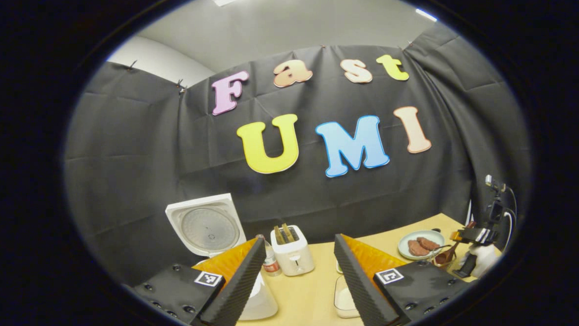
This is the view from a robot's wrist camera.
Distance of the spot at column 411, row 242 relative to the spot at column 203, row 198?
A. 47.4 centimetres
B. 74.4 centimetres
B
Distance between the spot at column 210, row 178 and the spot at column 417, row 120 please
A. 272.7 centimetres
B. 191.7 centimetres
C. 94.8 centimetres
D. 134.8 centimetres
D
From this vantage point, how far off is the spot at column 350, row 262?
A. 8.5 centimetres
B. 4.4 centimetres
C. 16.3 centimetres
D. 2.3 centimetres
A
